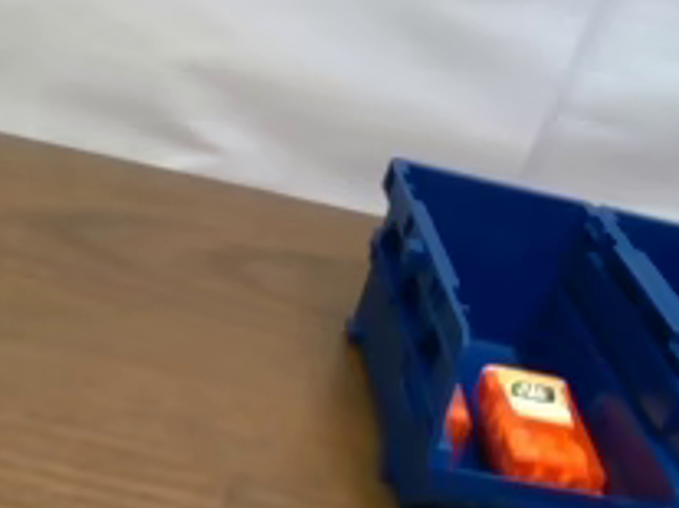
Q1. How far from the camera would you say the surface at (x=529, y=103) is, in mm?
A1. Approximately 610mm

Q2. Range to the surface at (x=647, y=96), in mm?
A2. Approximately 616mm

Q3. Could you tell me how far apart the surface at (x=464, y=67) and the surface at (x=647, y=96) really are, in mm?
A3. Approximately 102mm

Q4. Please determine how far apart the surface at (x=647, y=73) and the surface at (x=529, y=103) are. Measure in mm.
A4. Approximately 62mm

Q5. Report the point-to-point distance between the surface at (x=401, y=306) and the surface at (x=86, y=31). Measure in mm.
A5. Approximately 253mm

Q6. Identify whichever of the surface at (x=401, y=306) and the surface at (x=385, y=77) lies farther from the camera.
A6. The surface at (x=385, y=77)

